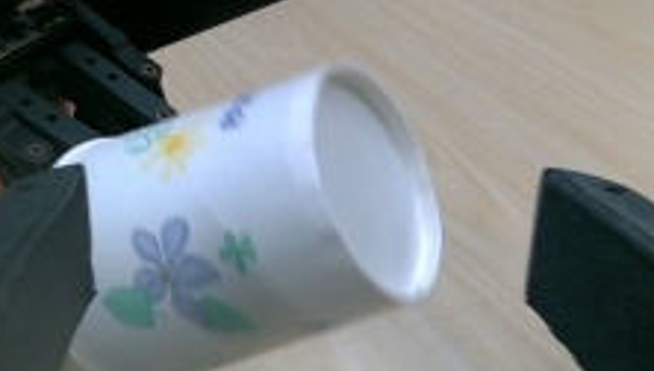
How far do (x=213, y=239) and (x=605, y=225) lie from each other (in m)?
0.079

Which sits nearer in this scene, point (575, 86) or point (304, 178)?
point (304, 178)

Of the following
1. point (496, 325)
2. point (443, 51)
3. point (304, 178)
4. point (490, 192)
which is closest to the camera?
point (304, 178)

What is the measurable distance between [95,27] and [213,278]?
12.7 cm

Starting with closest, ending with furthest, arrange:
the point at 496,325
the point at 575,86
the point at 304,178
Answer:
the point at 304,178 → the point at 496,325 → the point at 575,86

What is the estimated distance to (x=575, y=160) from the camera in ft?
1.142

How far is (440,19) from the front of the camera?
47.3 cm

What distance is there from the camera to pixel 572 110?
1.244 ft

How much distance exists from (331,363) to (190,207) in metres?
0.158

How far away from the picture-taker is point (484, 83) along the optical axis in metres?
0.408

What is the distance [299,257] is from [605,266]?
0.207ft

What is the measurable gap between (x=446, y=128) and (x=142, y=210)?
267 mm

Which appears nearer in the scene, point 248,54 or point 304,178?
point 304,178

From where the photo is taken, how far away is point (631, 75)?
0.394m

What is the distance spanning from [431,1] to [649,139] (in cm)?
20.4

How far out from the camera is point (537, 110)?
0.383m

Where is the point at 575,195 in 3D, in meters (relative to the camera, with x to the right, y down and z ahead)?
(0.033, 0.001, 0.089)

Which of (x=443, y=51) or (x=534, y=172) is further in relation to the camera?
(x=443, y=51)

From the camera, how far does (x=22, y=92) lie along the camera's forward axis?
19.4 cm

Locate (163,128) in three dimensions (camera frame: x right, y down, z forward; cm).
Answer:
(-3.9, -1.4, 15.0)

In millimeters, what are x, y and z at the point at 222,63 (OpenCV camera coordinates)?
(-79, -92, 474)

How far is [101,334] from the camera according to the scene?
0.152m

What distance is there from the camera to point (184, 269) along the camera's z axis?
5.53 inches
